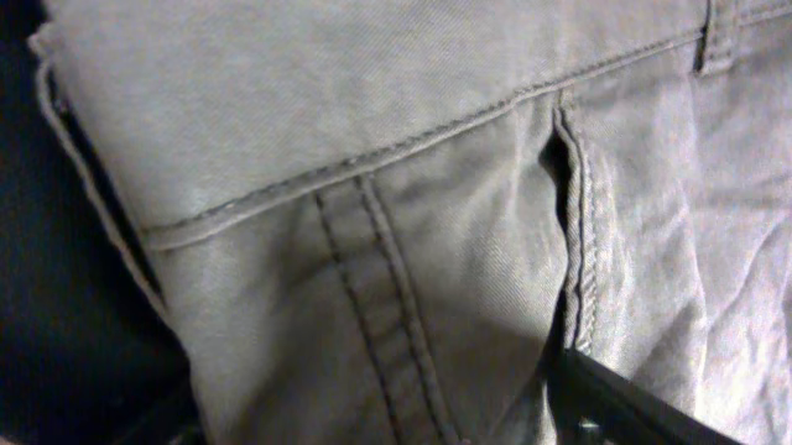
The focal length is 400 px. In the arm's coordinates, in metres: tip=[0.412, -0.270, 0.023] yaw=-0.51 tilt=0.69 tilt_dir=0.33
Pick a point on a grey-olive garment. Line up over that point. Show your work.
Grey-olive garment: pixel (328, 136)
Going straight down, the gripper lands at: (391, 368)
Offset right in the picture: about -0.029 m
Offset up in the picture: about 0.043 m
Picture right, in the arm's axes = (cos(yaw), sin(yaw)) = (cos(-0.51), sin(-0.51)) = (0.873, -0.488)
Picture up, in the arm's axes = (-sin(yaw), cos(yaw)) = (0.488, 0.873)
Move = offset right * picture right + offset up * picture up = -0.029 * (0.873, -0.488) + 0.043 * (0.488, 0.873) = (-0.004, 0.052) m
Goal = tip + move = (0.412, -0.270) + (-0.004, 0.052) = (0.408, -0.218) m
Length of the move = sqrt((-0.004)^2 + 0.052^2) = 0.052 m
Already lined up (within 0.02 m)? 0.052 >= 0.02, so no
